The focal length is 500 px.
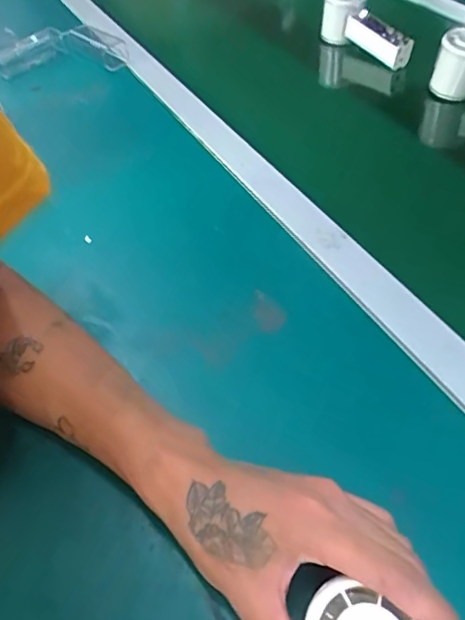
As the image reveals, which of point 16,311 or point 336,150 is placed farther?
point 336,150

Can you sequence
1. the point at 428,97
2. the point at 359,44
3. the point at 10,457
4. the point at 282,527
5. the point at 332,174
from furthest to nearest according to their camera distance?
the point at 332,174, the point at 359,44, the point at 428,97, the point at 10,457, the point at 282,527

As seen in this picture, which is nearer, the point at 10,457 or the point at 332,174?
the point at 10,457

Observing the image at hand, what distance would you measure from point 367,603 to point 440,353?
0.667 ft

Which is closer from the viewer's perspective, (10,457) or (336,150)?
(10,457)

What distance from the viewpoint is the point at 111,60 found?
0.747 metres

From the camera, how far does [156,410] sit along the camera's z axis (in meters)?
0.309

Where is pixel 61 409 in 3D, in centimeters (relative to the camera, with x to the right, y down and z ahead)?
(-10.8, 6.2, 31.0)

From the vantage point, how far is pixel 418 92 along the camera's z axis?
1.994 feet

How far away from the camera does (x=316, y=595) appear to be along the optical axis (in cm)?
22.8

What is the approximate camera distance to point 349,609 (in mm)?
222

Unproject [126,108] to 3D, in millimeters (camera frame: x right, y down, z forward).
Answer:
(-149, -282, 707)

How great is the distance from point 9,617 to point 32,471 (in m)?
0.085

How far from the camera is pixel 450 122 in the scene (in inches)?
24.87

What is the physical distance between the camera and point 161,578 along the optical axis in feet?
0.956

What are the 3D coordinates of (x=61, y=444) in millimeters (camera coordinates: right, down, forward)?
(-120, 95, 346)

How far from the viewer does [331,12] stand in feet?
2.390

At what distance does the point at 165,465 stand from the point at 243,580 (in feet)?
0.237

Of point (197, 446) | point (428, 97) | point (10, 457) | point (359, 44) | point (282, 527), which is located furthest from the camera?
point (359, 44)

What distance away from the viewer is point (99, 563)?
0.300m

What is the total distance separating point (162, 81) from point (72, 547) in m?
0.619

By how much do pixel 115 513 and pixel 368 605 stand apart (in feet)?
0.542

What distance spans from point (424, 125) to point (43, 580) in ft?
2.160
